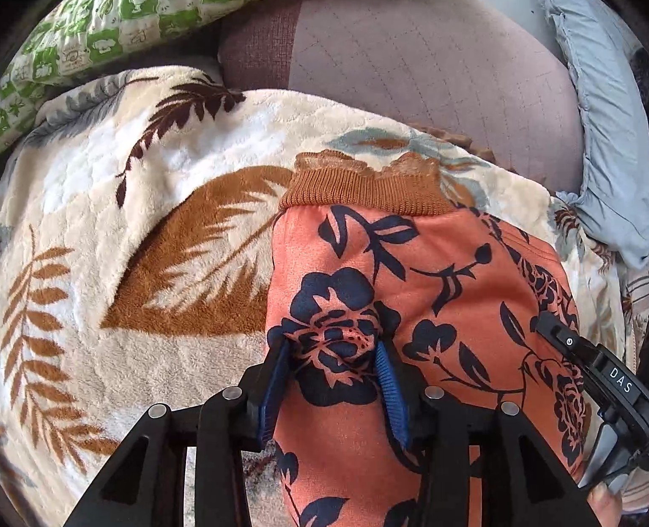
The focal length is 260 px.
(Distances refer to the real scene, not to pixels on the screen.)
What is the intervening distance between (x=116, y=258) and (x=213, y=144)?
0.112 metres

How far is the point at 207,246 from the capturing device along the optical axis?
15.0 cm

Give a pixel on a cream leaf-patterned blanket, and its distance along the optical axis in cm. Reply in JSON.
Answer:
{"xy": [128, 259], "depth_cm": 13.5}

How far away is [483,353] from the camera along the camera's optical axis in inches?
4.18

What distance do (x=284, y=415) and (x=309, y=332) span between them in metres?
0.036

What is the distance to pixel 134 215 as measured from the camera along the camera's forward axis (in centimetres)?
14.5

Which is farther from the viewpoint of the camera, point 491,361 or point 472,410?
point 491,361

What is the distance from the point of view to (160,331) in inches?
4.87

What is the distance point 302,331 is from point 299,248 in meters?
0.038

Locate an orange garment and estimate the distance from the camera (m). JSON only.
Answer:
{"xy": [416, 292], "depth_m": 0.116}

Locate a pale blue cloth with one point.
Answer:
(601, 128)

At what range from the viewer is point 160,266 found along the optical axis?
139 millimetres

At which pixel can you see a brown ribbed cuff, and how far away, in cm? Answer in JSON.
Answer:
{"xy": [361, 190], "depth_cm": 13.4}

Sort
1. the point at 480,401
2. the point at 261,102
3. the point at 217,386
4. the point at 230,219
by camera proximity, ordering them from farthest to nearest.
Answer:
1. the point at 261,102
2. the point at 230,219
3. the point at 217,386
4. the point at 480,401

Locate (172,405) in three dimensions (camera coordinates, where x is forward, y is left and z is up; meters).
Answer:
(0.109, 0.082, -0.074)

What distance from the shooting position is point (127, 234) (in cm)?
14.0

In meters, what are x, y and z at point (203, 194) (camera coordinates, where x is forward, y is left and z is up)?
(0.165, 0.083, 0.048)

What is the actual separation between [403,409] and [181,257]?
142 mm

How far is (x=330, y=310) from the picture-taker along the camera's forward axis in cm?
10.5

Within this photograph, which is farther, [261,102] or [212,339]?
[261,102]

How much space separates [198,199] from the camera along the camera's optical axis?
0.532 ft

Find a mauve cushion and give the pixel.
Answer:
(432, 73)
